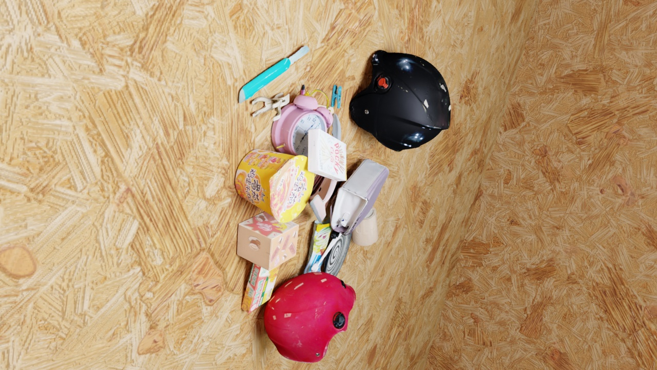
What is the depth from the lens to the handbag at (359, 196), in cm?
128.5
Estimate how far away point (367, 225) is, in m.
1.41
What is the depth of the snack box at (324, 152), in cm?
98.6
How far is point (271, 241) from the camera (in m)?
0.97
